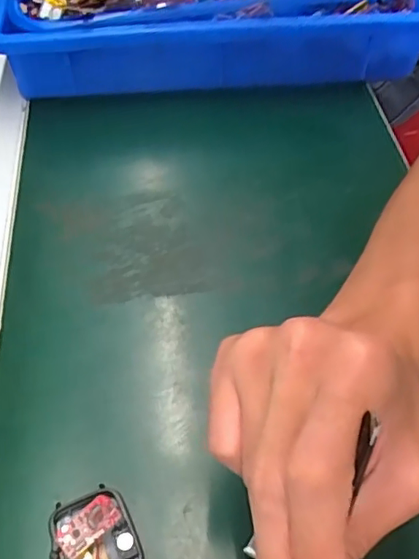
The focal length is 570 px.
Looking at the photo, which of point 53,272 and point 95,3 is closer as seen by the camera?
point 53,272

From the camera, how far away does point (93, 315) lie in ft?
1.155

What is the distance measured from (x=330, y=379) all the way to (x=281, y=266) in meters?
0.192

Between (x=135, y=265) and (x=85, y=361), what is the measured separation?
82 millimetres

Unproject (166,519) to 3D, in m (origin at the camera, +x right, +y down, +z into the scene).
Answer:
(-0.021, 0.119, 0.277)

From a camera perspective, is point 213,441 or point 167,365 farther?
point 167,365

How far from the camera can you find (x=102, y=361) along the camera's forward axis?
13.00 inches

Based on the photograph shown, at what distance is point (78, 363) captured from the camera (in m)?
0.326

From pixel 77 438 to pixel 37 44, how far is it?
0.308m

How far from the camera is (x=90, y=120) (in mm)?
494

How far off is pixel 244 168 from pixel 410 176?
0.413 feet

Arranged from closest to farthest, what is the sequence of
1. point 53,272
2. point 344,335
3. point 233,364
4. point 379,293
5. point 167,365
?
point 344,335, point 233,364, point 379,293, point 167,365, point 53,272

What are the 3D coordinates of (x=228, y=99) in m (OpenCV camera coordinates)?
(0.016, -0.157, 0.506)

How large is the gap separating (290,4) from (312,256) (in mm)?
226

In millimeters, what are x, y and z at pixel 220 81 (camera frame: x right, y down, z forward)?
(9, -171, 502)

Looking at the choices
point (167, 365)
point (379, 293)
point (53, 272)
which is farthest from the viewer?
point (53, 272)

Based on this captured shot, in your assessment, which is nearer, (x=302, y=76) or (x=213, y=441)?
(x=213, y=441)

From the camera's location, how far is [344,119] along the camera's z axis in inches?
18.73

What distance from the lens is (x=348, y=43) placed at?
0.480m

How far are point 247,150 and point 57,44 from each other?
171 mm

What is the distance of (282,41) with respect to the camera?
1.558 feet

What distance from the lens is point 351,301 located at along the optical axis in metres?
0.299

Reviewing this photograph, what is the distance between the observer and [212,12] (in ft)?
1.522
